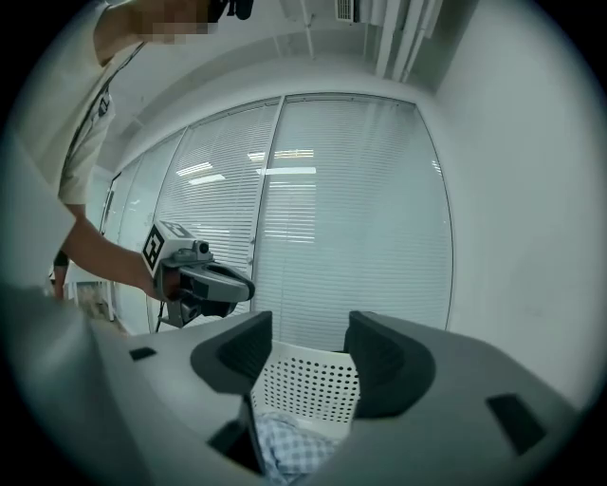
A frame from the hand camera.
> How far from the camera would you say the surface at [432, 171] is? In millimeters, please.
661 mm
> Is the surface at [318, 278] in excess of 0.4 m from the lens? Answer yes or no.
yes
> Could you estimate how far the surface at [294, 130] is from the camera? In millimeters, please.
813 mm
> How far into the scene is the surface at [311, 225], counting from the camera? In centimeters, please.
71.2 cm
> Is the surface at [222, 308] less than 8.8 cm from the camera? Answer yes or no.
no
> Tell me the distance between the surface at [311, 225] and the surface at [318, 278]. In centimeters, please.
26.4 cm
